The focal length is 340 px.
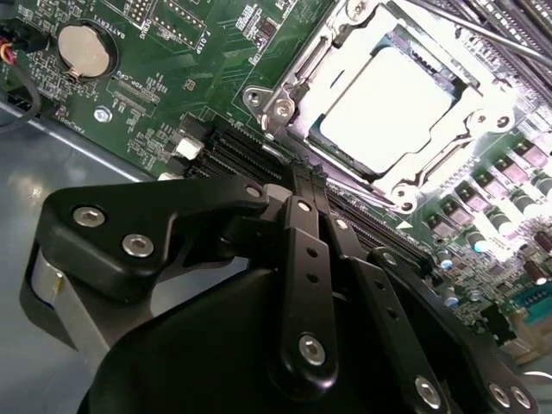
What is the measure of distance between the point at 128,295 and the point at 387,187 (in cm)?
12.8

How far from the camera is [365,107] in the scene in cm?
14.0

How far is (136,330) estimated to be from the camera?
61 millimetres

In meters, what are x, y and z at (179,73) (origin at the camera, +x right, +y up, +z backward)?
(-0.040, 0.056, -0.144)

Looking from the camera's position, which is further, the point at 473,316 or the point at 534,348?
the point at 473,316

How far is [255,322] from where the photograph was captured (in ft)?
0.237

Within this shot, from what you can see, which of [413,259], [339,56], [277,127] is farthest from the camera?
[413,259]

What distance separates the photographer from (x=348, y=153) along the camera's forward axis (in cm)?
15.2

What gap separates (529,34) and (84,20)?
0.563ft

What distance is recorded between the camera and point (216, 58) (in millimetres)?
140

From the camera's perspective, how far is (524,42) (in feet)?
0.425

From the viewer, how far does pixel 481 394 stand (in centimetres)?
7.5

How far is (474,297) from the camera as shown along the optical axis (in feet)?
0.679

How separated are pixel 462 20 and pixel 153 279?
138 millimetres

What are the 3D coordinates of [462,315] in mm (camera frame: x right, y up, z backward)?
(122, -72, -221)

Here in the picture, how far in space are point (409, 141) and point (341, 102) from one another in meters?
0.035

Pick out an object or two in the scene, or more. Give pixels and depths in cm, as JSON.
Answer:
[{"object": "coin battery", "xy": [84, 47], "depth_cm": 13.4}, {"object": "cpu cover", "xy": [297, 97], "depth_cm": 14.2}, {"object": "thin locking lever", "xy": [488, 32], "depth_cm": 12.8}]

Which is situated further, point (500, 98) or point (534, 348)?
point (534, 348)
